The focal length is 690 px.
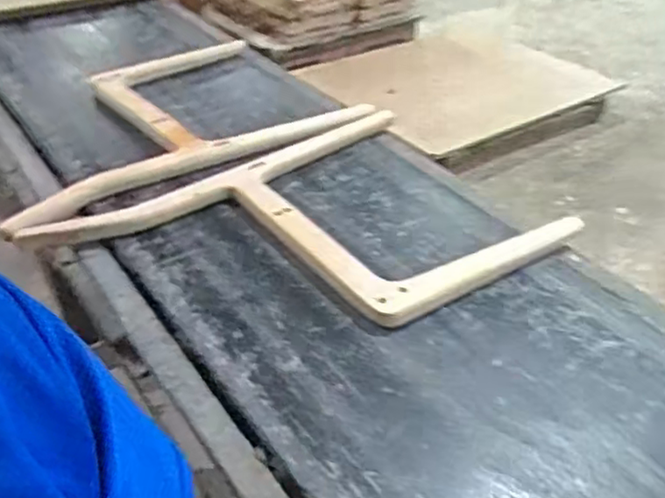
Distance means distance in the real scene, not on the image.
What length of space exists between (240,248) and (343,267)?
174mm

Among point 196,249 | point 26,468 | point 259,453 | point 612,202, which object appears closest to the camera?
point 26,468

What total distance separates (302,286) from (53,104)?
0.66m

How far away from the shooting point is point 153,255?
1.07 metres

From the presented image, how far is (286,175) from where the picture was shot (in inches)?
48.85

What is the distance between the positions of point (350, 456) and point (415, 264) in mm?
388

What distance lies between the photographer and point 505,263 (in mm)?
1082

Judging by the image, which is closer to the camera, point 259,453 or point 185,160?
point 259,453

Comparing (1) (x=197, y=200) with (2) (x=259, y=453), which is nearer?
(2) (x=259, y=453)

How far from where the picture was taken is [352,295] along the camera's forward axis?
993 mm

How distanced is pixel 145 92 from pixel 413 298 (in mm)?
738

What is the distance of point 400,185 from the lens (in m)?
1.25

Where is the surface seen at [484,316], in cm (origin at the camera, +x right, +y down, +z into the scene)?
(22.4, 9.9, 101.2)

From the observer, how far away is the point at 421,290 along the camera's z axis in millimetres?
1013

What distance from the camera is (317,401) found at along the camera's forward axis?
864 mm

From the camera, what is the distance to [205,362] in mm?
907

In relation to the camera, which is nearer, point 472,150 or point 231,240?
point 231,240

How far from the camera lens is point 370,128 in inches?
54.33

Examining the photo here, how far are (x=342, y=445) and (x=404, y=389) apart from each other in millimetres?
122

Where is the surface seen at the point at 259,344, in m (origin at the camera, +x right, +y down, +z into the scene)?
(-0.099, 0.130, 0.941)

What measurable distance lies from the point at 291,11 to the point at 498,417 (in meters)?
2.33

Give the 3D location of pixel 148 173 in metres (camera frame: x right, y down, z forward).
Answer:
(-0.337, -0.138, 1.261)

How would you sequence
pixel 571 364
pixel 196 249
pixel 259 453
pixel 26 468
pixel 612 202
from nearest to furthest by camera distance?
pixel 26 468, pixel 259 453, pixel 571 364, pixel 196 249, pixel 612 202
